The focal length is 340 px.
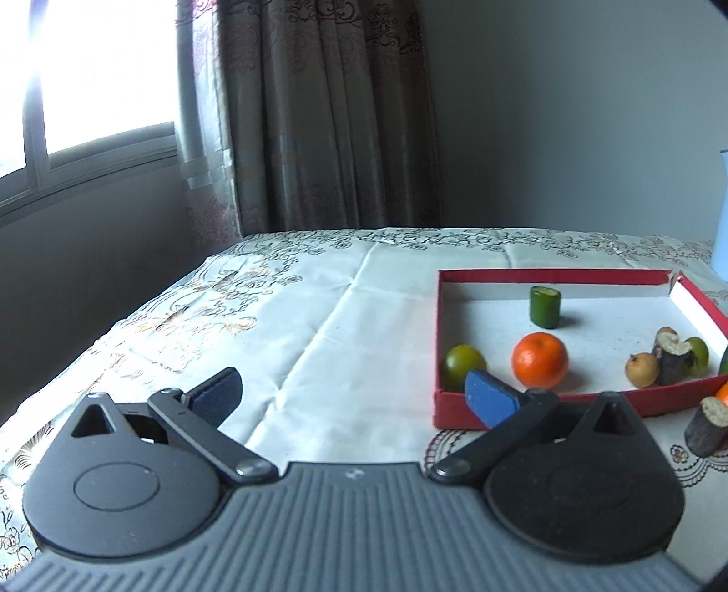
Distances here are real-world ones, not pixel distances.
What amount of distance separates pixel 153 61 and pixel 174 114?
0.20 m

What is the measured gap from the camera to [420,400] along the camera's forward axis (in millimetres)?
230

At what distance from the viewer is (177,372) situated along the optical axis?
280mm

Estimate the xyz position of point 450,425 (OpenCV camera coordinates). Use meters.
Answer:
(0.061, 0.088, 0.199)

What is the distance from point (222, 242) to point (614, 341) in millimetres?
725

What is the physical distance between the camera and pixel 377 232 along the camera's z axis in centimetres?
60.0

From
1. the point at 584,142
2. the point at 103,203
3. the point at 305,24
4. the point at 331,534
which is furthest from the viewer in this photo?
the point at 584,142

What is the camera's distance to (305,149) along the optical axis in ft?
2.47

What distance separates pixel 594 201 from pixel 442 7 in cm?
89.3

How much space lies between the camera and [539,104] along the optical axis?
0.87 meters

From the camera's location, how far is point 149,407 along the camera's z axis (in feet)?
0.27

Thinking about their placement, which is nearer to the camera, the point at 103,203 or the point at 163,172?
the point at 103,203

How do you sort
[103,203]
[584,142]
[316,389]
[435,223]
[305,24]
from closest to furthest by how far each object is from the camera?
[316,389] → [103,203] → [305,24] → [584,142] → [435,223]

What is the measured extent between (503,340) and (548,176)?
3.124 feet

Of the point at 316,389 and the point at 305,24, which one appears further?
the point at 305,24

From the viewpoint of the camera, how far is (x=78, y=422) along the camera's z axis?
2.61 inches

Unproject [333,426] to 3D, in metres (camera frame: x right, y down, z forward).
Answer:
(-0.014, 0.093, 0.216)

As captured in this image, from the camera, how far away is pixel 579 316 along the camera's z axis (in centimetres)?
28.8

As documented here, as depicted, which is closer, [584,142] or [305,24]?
[305,24]

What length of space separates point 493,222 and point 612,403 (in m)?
1.20

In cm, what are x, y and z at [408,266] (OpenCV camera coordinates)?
(7.2, -2.9, 44.6)

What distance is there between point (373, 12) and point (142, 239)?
1024 mm

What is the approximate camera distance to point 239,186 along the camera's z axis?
661 millimetres
